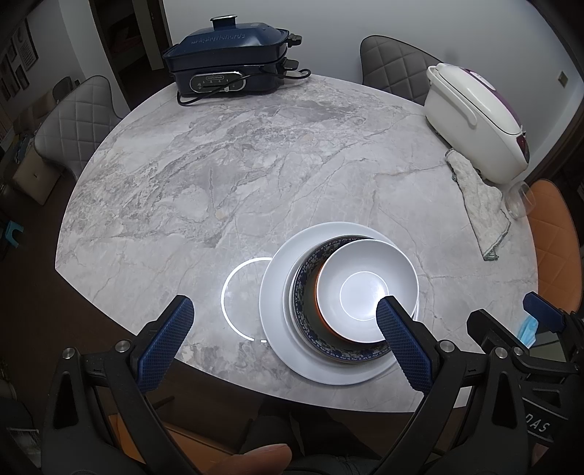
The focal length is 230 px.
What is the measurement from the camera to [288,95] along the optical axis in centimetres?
52.6

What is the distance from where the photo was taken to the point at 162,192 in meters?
0.384

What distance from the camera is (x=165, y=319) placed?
83 mm

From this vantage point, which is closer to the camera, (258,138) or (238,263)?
(238,263)

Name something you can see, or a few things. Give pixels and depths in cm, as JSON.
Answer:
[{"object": "dark blue electric cooking pot", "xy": [230, 62], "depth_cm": 42.4}]

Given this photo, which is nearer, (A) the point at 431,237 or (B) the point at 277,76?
(A) the point at 431,237

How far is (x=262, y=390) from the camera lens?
10.00 inches

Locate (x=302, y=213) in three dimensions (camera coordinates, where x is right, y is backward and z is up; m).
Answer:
(0.025, -0.366, 0.038)

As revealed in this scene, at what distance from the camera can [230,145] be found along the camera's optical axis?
43.5 centimetres

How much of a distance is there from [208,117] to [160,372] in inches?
22.05

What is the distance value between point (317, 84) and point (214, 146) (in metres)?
0.382

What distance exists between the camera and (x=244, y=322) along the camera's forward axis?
29.3 cm

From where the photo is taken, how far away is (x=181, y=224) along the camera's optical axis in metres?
0.355

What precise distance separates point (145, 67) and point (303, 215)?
3835mm

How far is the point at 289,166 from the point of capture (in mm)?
409

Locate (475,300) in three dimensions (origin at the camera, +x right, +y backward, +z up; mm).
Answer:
(346, -298, -117)

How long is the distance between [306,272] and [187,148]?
377 mm

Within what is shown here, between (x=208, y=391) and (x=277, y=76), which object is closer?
(x=277, y=76)
